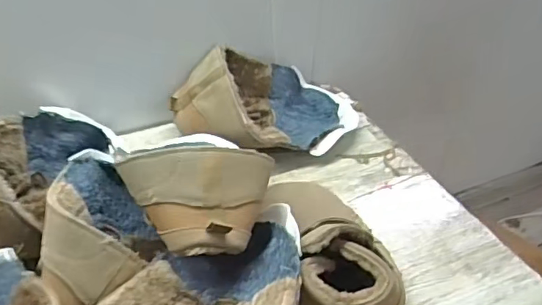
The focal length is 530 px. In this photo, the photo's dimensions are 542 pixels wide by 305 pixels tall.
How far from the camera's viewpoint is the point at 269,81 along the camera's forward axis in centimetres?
84.2

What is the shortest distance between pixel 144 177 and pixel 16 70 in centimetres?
32.8

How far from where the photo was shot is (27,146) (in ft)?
2.173

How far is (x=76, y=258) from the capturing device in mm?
501

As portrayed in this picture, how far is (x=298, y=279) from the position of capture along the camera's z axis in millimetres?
473

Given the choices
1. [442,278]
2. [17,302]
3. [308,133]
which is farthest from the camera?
[308,133]

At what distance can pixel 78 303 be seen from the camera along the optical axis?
1.631 ft

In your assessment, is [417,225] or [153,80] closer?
[417,225]

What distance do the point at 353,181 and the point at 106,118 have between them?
0.378 metres

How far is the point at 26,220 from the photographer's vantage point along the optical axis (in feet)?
1.836

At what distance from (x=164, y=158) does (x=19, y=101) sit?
33.2cm

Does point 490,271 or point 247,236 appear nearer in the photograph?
point 247,236

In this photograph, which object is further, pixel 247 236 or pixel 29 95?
pixel 29 95

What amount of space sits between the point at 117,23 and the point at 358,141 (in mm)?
405

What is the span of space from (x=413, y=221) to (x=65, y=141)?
1.577 ft

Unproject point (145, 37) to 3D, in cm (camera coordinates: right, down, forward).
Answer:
(-18.9, -17.2, 78.8)

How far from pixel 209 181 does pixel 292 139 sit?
0.840 ft

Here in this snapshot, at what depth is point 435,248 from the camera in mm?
670

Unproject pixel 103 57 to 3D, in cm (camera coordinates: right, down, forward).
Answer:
(-24.7, -14.1, 77.4)

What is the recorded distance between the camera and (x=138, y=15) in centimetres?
77.5

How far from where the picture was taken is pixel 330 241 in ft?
1.707

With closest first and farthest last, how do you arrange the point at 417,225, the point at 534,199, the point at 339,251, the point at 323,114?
the point at 339,251, the point at 417,225, the point at 323,114, the point at 534,199

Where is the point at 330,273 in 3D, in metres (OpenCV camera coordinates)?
(0.058, 0.119, 0.526)
